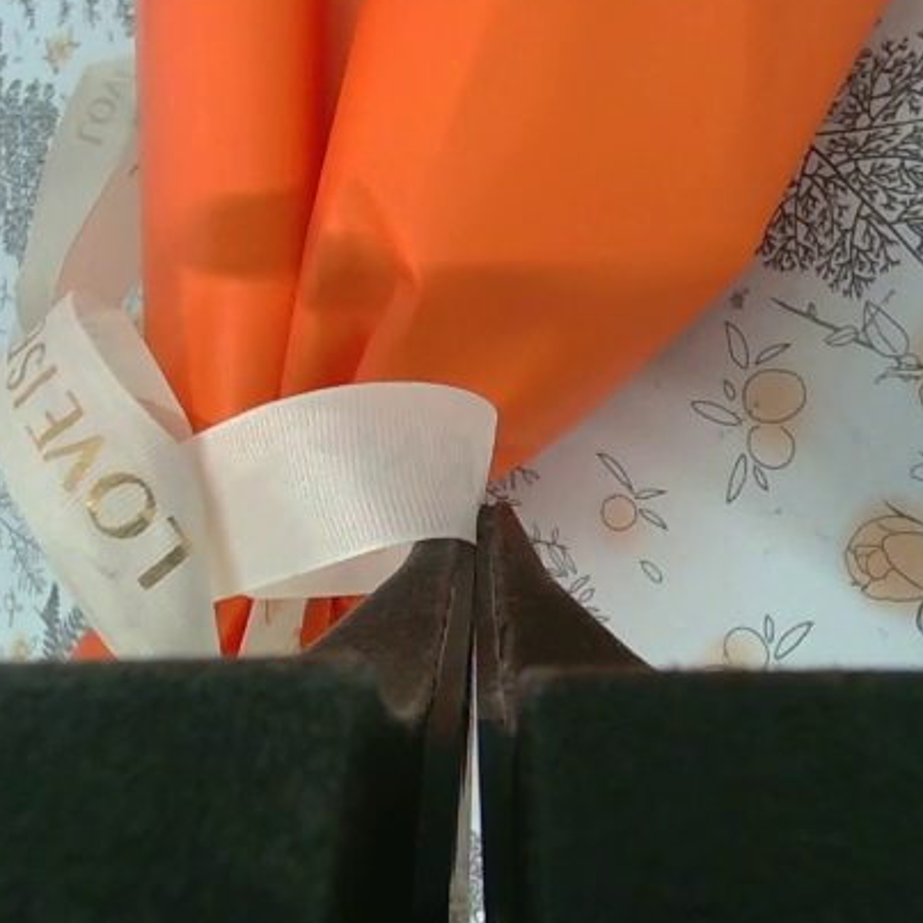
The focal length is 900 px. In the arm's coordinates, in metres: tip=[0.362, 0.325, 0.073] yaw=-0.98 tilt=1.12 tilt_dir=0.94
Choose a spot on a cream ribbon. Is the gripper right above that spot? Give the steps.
Cream ribbon: at (337, 488)
Where the gripper would land: (479, 519)
Error right in the picture ≈ -0.001 m
Error up in the picture ≈ 0.003 m
Picture right, in the arm's axes = (cos(yaw), sin(yaw)) = (cos(-0.98), sin(-0.98)) = (0.557, -0.830)
Picture up, in the arm's axes = (-sin(yaw), cos(yaw)) = (0.830, 0.557)
Move = error right × picture right + error up × picture up = -0.001 × (0.557, -0.830) + 0.003 × (0.830, 0.557) = (0.002, 0.003) m
Goal = tip + move = (0.362, 0.325) + (0.002, 0.003) = (0.364, 0.328) m
Length of the move = √(0.002² + 0.003²) = 0.004 m
Lined up (within 0.02 m)? 0.004 < 0.02, so yes
